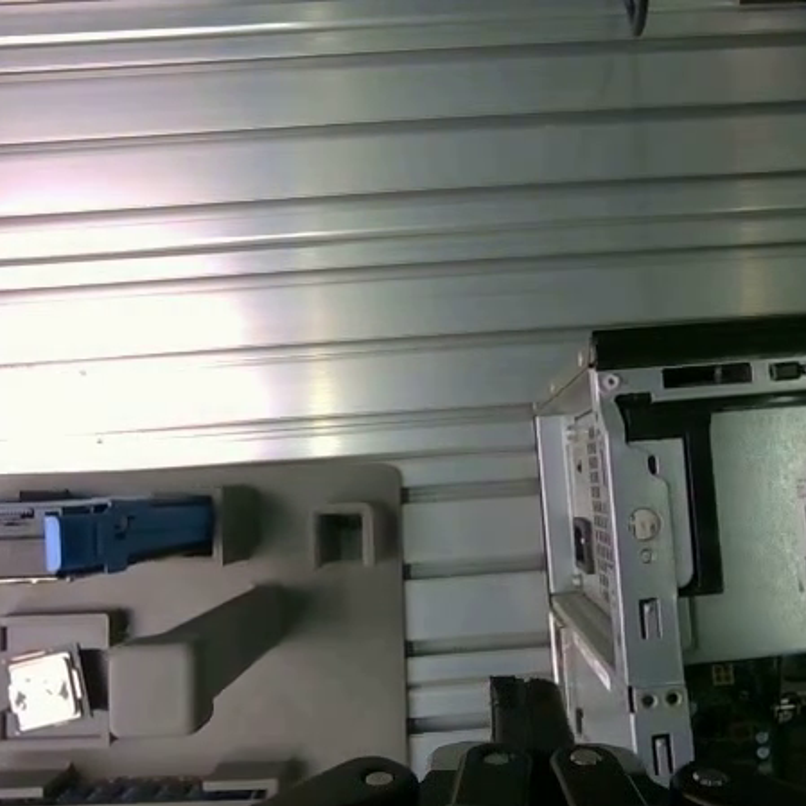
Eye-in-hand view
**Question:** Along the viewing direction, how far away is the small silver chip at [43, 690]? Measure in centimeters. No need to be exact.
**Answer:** 34

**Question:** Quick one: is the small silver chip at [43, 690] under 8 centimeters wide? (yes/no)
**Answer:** yes

